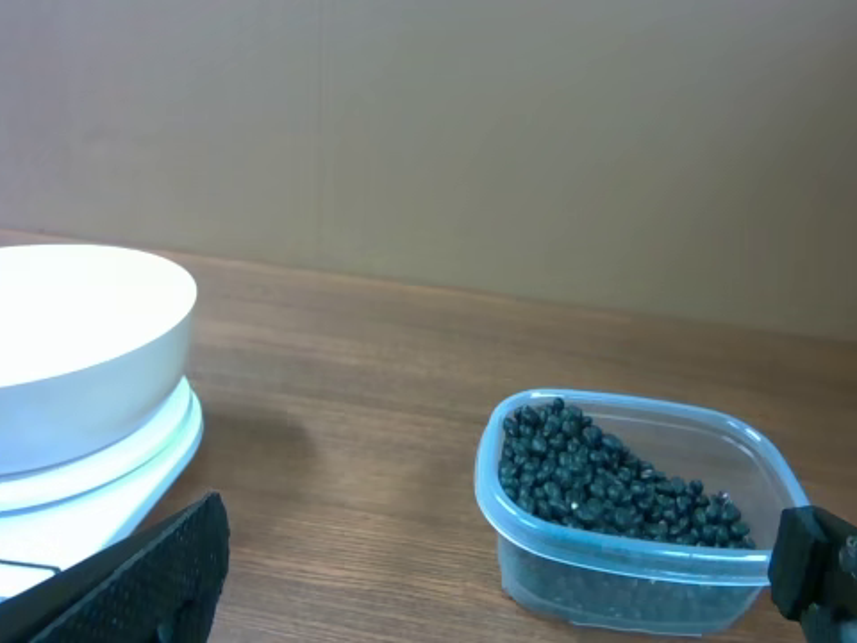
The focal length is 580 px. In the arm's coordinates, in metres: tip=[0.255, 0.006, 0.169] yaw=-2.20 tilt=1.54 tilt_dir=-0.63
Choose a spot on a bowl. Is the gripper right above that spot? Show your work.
Bowl: pixel (65, 313)
Where the gripper would land: below the image
Gap right in the image ≈ -0.273 m
Gap up in the image ≈ 0.256 m
Image right, in the arm's axes = (cos(yaw), sin(yaw)) = (cos(-2.20), sin(-2.20)) = (-0.589, -0.808)
Image up, in the arm's axes = (-sin(yaw), cos(yaw)) = (0.808, -0.589)
Move = gap right × image right + gap up × image up = -0.273 × (-0.589, -0.808) + 0.256 × (0.808, -0.589) = (0.368, 0.070) m
New position = tip + move = (0.255, 0.006) + (0.368, 0.070) = (0.623, 0.076) m
Distance to move = √(0.368² + 0.070²) = 0.375 m
Lined up (within 0.02 m)? 0.375 ≥ 0.02, so no
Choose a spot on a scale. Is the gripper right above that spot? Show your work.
Scale: pixel (29, 520)
Where the gripper would land: below the image
Gap right in the image ≈ -0.211 m
Gap up in the image ≈ 0.131 m
Image right, in the arm's axes = (cos(yaw), sin(yaw)) = (cos(-2.20), sin(-2.20)) = (-0.589, -0.808)
Image up, in the arm's axes = (-sin(yaw), cos(yaw)) = (0.808, -0.589)
Move = gap right × image right + gap up × image up = -0.211 × (-0.589, -0.808) + 0.131 × (0.808, -0.589) = (0.230, 0.093) m
New position = tip + move = (0.255, 0.006) + (0.230, 0.093) = (0.485, 0.099) m
Distance to move = √(0.230² + 0.093²) = 0.248 m
Lined up (within 0.02 m)? 0.248 ≥ 0.02, so no
